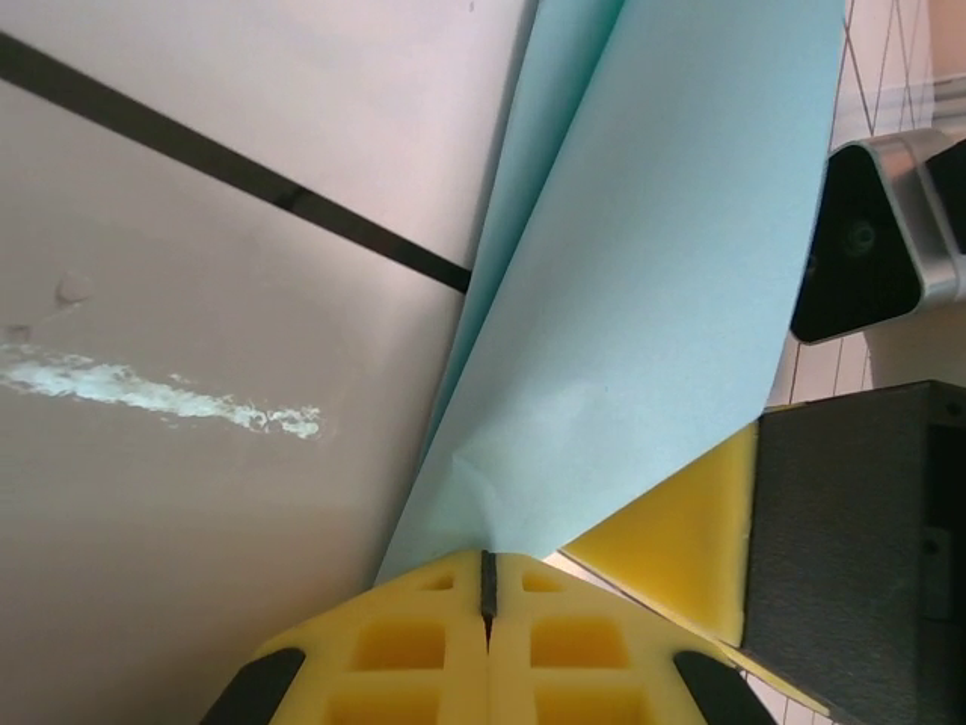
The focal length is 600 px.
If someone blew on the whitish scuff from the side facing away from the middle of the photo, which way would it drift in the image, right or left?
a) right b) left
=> a
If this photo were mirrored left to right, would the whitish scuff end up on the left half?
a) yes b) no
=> b
